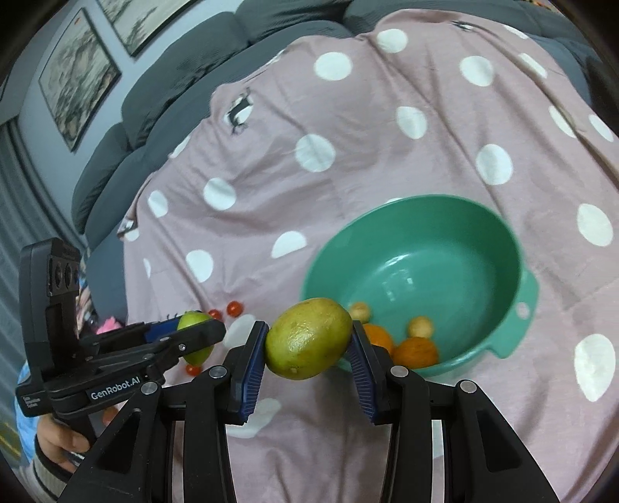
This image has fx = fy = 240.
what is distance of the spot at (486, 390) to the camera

5.4 inches.

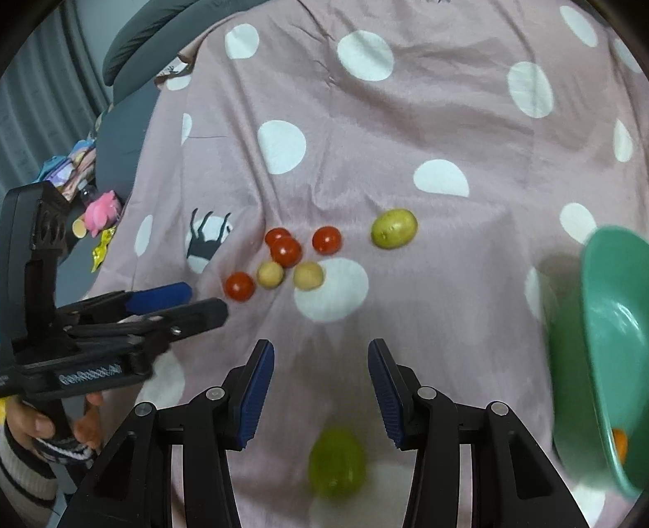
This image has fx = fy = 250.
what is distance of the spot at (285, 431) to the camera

5.7 inches.

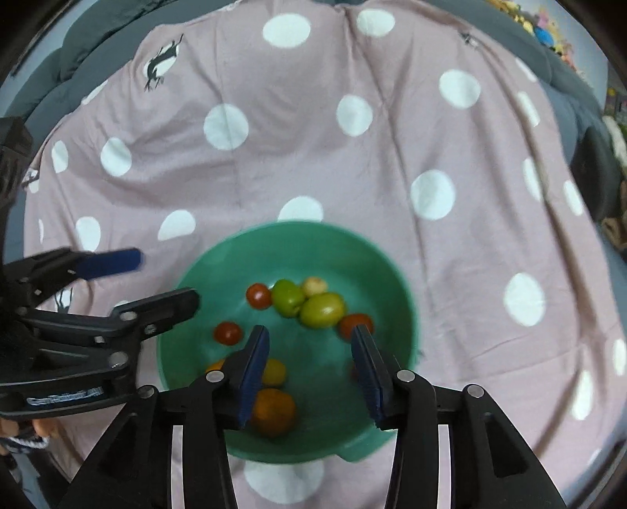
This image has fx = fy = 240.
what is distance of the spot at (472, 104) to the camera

9.4 inches.

